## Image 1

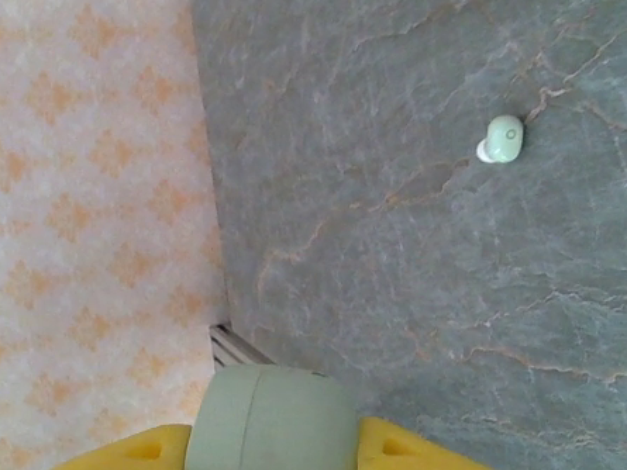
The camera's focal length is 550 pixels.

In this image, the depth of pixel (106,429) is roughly 0.705 m.
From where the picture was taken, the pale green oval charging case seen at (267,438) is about 0.075 m away.
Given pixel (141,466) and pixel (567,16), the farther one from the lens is pixel (567,16).
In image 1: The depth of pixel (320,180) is 0.427 m.
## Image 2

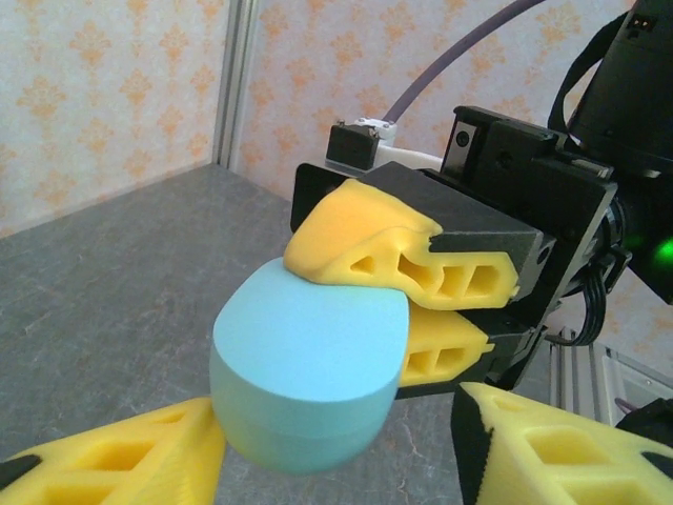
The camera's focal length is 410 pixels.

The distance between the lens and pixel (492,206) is 0.145 m.
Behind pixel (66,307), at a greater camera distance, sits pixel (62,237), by 0.087 m.
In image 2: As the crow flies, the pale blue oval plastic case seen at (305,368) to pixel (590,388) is 0.670 m.
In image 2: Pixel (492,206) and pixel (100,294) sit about 0.485 m from each other.
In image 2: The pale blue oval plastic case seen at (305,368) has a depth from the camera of 0.076 m.
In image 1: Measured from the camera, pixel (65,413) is 0.675 m away.
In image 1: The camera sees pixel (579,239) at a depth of 0.246 m.
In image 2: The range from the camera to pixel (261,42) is 0.737 m.
